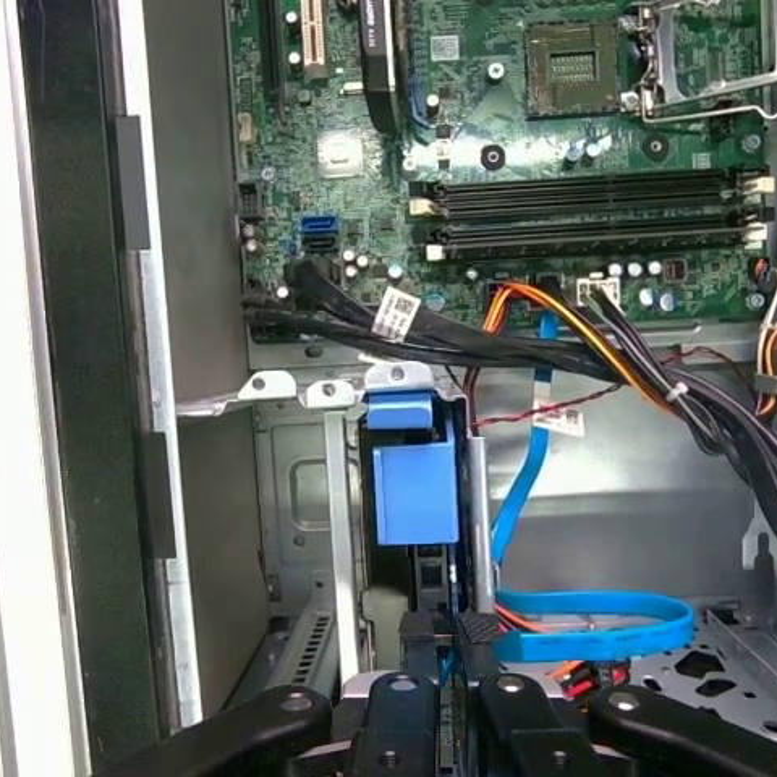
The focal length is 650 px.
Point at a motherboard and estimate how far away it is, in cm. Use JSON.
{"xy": [442, 149], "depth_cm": 30.2}
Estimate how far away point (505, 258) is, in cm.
29.6
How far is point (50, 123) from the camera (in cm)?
14.9
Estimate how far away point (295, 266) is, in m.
0.262
